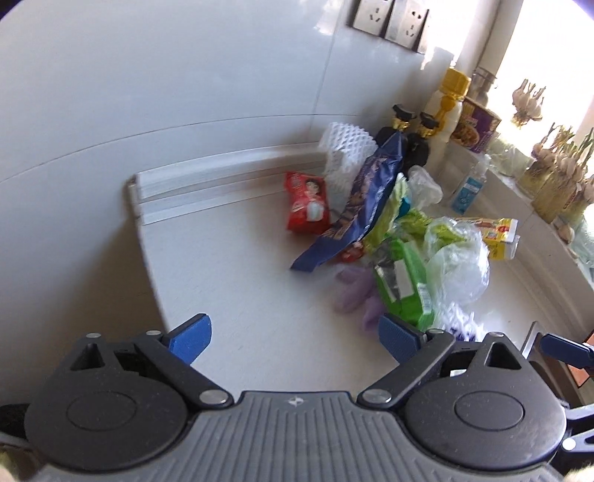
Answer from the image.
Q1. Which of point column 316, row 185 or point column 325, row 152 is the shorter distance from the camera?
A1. point column 316, row 185

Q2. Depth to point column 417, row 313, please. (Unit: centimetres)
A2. 24.0 cm

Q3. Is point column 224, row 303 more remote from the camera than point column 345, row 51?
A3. no

